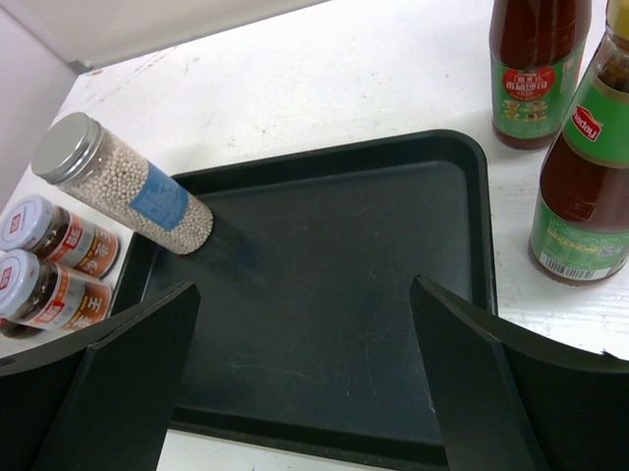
- Please tell me the depth of the black tray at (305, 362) as seen from the camera. [centimetres] Number only.
= 29.3
- Please tell me the depth of the jar at (80, 157) as seen from the camera. [centimetres] Number only.
= 27.3
- How big is the sideways gap from the hand to the jar at (80, 157), and which way, in centimetres?
= 16.2 to the left
